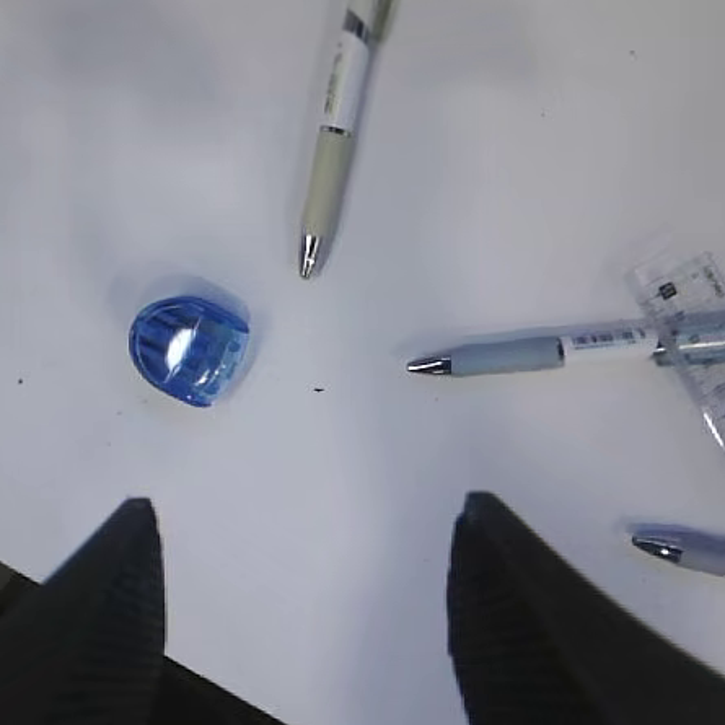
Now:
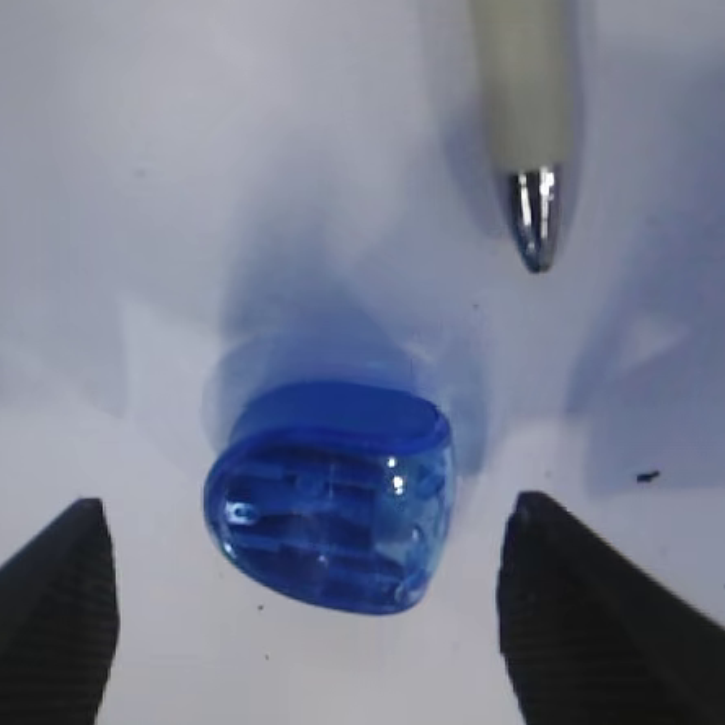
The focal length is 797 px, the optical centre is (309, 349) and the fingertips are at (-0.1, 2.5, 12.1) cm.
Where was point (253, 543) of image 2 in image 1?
[147, 352]
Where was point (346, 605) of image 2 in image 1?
[176, 390]
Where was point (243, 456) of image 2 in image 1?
[159, 306]
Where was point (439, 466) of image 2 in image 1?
[240, 340]
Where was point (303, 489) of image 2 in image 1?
[178, 334]
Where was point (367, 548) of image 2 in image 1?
[196, 369]
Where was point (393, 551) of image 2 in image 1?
[207, 374]
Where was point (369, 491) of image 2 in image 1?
[206, 342]
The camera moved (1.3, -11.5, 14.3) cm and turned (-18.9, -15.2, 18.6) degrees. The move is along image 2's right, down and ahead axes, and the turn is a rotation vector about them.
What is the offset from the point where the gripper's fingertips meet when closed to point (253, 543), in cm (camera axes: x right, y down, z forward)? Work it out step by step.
Match in image 1: (147, 352)
Lens distortion: small
Corrected for the turn = (147, 352) rotated by (18.9, 15.2, -18.6) degrees = (322, 105)
Disparity in y = 105 - 543 = -438 px
Pixels from centre = 105 - 349 = -244 px
Depth = (focal length · move down - pixels from centre · move ahead) / disparity = (797 · (-11.5) - (-244) · 14.3) / (-438) = (-9165.5 - (-3489.2)) / (-438) = -5676.3 / (-438) = 13.0 cm
Right of the camera = (x - centre x) · depth / focal length = (253 - 309) · 13.0 / 797 = -0.9 cm
Down from the camera = (y - centre y) · depth / focal length = (543 - 349) · 13.0 / 797 = 3.2 cm
From the fingertips = (right, down, depth) - fingertips = (-0.9, 3.2, 13.0) - (-0.1, 2.5, 12.1) = (-0.8, 0.7, 0.9) cm
Would closing now pinch that exact spot? maybe
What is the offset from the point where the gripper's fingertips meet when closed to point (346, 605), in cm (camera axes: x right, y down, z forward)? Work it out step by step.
Match in image 1: (176, 390)
Lens distortion: small
Corrected for the turn = (176, 390) rotated by (18.9, 15.2, -18.6) degrees = (363, 132)
Disparity in y = 132 - 605 = -473 px
Pixels from centre = 132 - 349 = -217 px
Depth = (focal length · move down - pixels from centre · move ahead) / disparity = (797 · (-11.5) - (-217) · 14.3) / (-473) = (-9165.5 - (-3103.1)) / (-473) = -6062.4 / (-473) = 12.8 cm
Right of the camera = (x - centre x) · depth / focal length = (346 - 309) · 12.8 / 797 = 0.6 cm
Down from the camera = (y - centre y) · depth / focal length = (605 - 349) · 12.8 / 797 = 4.1 cm
From the fingertips = (right, down, depth) - fingertips = (0.6, 4.1, 12.8) - (-0.1, 2.5, 12.1) = (0.7, 1.6, 0.7) cm
Would closing now pinch that exact spot? maybe
